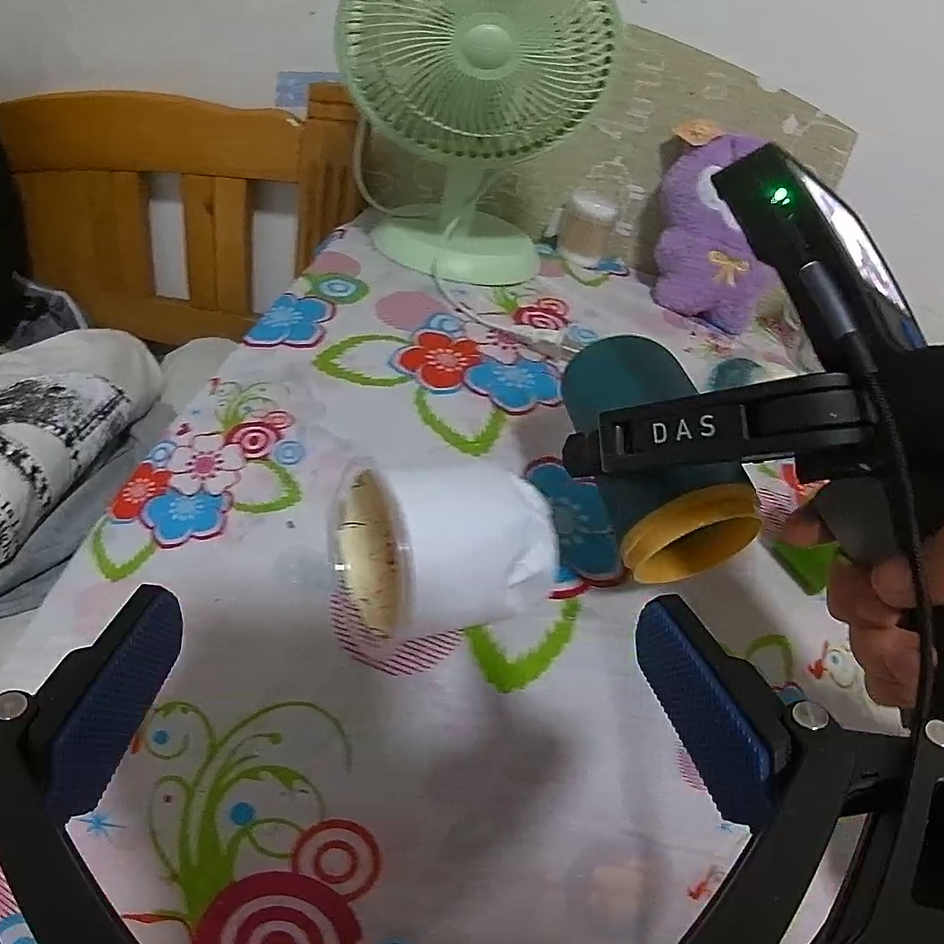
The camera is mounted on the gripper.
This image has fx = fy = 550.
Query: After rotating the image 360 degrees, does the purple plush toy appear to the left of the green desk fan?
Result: no
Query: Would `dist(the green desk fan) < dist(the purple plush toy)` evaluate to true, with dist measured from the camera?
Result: yes
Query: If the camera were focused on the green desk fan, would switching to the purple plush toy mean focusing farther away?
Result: yes
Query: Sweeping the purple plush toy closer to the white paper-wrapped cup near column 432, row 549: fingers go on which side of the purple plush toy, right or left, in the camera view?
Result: right
